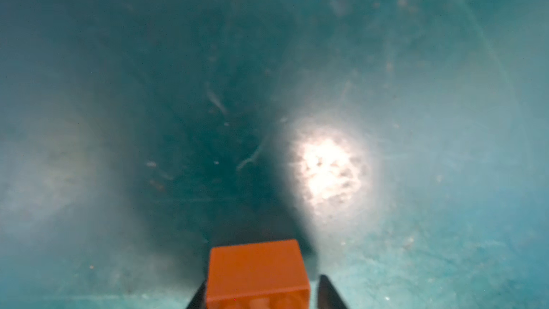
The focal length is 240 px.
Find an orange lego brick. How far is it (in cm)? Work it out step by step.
Position in the image: (259, 288)
Endpoints: (206, 290), (310, 290)
Size in pixels = 310 - 206 = 104 px
Actual size ≈ 3.1 cm
Depth = focal length × actual size / size in pixels = 240 × 3.1 / 104 = 7.2 cm
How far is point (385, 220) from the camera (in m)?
0.09
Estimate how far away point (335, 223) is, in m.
0.08
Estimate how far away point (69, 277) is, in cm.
8.1
